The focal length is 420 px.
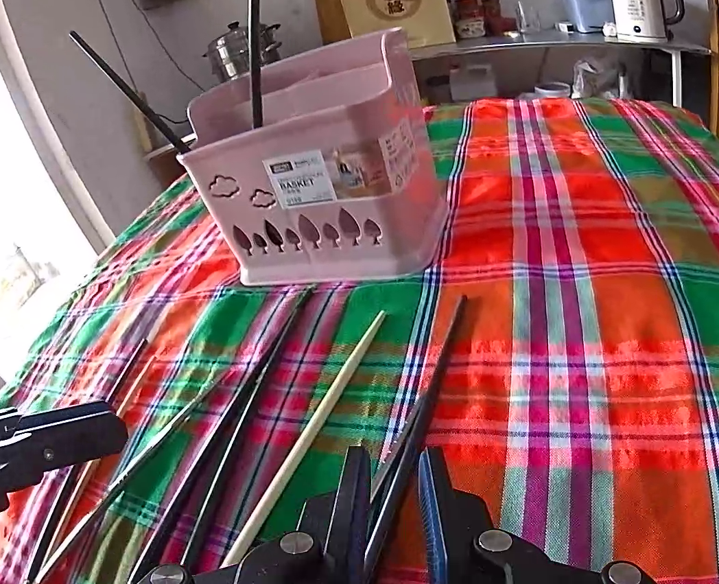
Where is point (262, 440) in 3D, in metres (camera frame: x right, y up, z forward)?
(-0.048, -0.070, 0.191)

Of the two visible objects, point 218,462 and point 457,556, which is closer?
point 457,556

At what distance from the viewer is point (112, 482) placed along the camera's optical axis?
19.7 cm

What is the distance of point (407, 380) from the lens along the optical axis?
0.192m

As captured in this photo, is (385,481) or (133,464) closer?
(385,481)

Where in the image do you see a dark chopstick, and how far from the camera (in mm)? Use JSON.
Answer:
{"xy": [438, 376], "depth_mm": 187}

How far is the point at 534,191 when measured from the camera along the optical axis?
0.961ft

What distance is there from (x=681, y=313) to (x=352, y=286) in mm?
190

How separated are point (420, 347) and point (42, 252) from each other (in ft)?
13.072

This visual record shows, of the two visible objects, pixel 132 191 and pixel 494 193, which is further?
pixel 132 191

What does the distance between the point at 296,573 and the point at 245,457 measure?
0.133m

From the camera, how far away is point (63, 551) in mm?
163

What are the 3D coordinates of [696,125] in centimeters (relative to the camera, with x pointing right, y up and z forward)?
(37.7, 21.3, 34.5)

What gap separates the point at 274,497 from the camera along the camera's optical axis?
162 mm

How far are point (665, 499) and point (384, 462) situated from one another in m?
0.113

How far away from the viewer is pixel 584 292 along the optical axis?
0.646ft

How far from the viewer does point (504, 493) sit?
13.5 cm

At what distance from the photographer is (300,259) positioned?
0.281 metres
